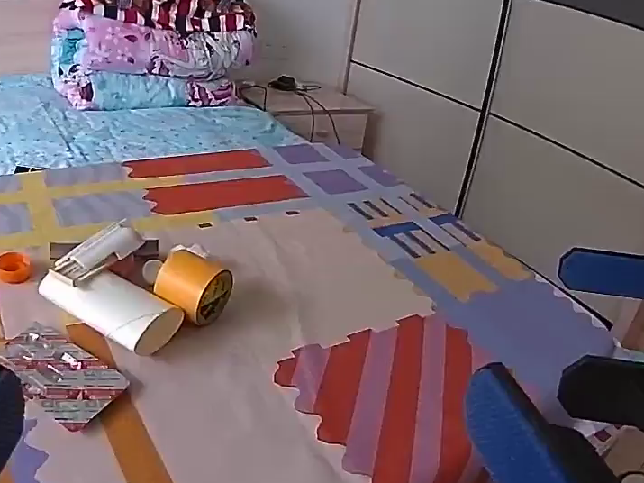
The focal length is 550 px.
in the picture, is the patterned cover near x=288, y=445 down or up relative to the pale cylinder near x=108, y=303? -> Down
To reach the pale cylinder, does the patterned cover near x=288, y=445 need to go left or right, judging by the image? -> Left
